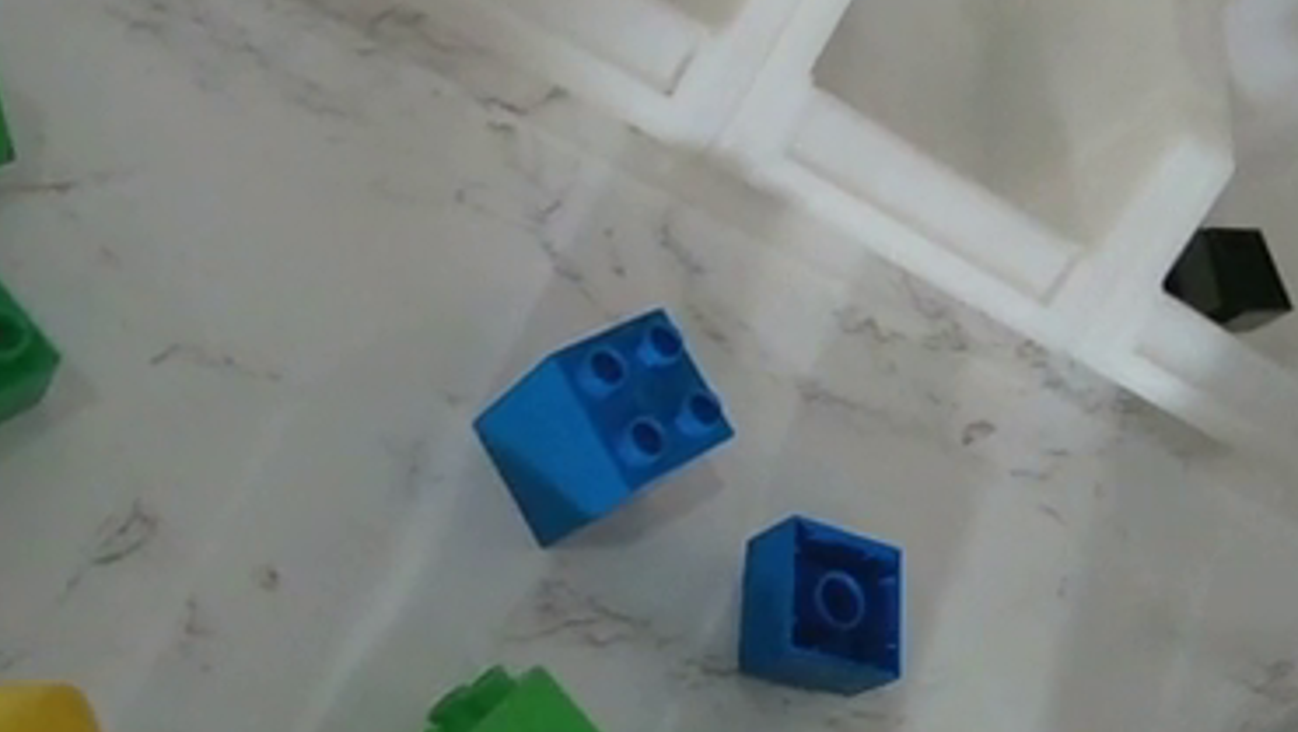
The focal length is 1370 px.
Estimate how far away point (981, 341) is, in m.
0.406
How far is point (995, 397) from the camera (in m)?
0.400
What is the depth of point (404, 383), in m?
0.291
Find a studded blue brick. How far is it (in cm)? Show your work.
Position in the image: (621, 411)
Edge pixels: (505, 477), (696, 366)
Span in pixels = sqrt((696 - 505)^2 + (477 - 366)^2) = 221 px
Real span ≈ 4.7 cm
Distance from the camera = focal length * real span / span in pixels = 1370 * 4.7 / 221 = 29.1 cm
